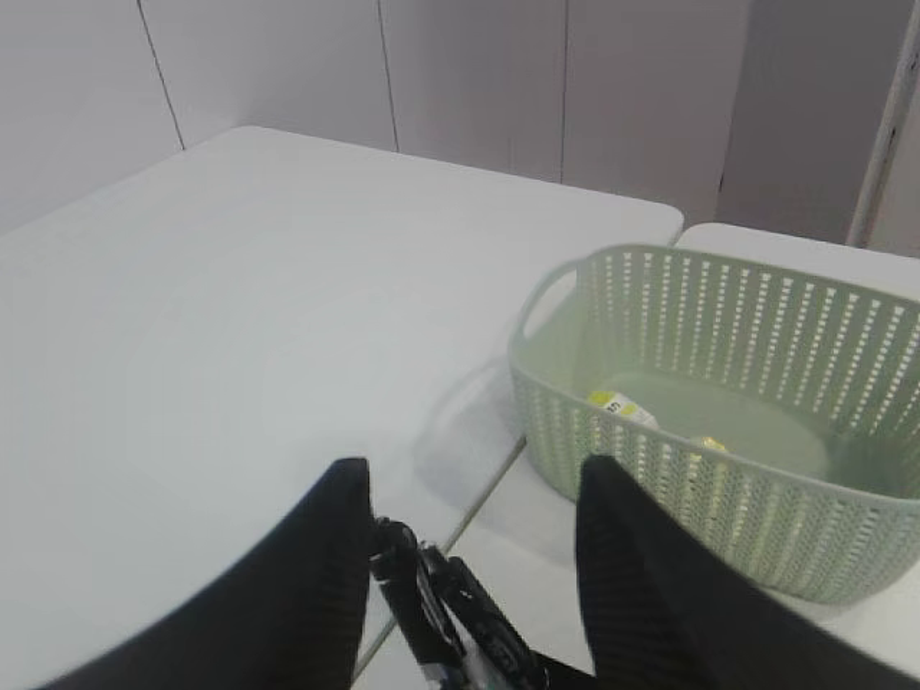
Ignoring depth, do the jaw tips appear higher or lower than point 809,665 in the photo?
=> Higher.
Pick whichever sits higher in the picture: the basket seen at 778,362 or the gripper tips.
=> The basket seen at 778,362.
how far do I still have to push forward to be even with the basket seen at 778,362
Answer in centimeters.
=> 29.1 centimeters.
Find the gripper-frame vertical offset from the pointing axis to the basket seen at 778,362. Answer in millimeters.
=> 105 millimeters down.
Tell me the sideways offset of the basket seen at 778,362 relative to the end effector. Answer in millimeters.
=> 187 millimeters right.
